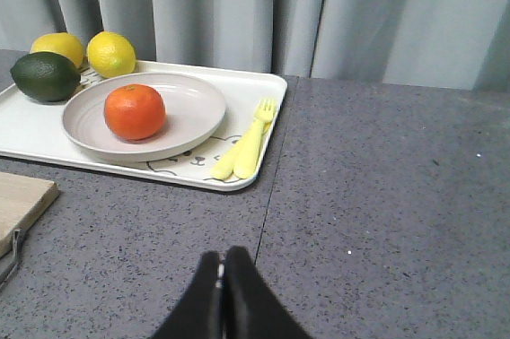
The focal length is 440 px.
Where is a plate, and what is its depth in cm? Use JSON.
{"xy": [195, 105], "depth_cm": 58.8}
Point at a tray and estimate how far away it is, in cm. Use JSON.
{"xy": [15, 126], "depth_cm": 56.1}
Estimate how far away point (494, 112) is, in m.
0.574
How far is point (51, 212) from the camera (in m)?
0.431
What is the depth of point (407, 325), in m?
0.326
